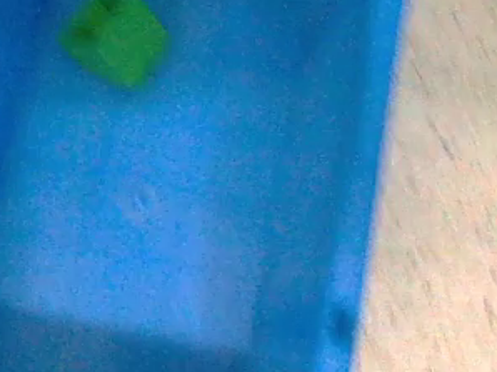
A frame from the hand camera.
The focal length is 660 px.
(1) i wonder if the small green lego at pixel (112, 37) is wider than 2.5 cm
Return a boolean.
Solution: true
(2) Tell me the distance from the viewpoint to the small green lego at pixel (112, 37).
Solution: about 28.7 cm
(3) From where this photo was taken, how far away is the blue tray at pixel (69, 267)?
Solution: about 29.0 cm
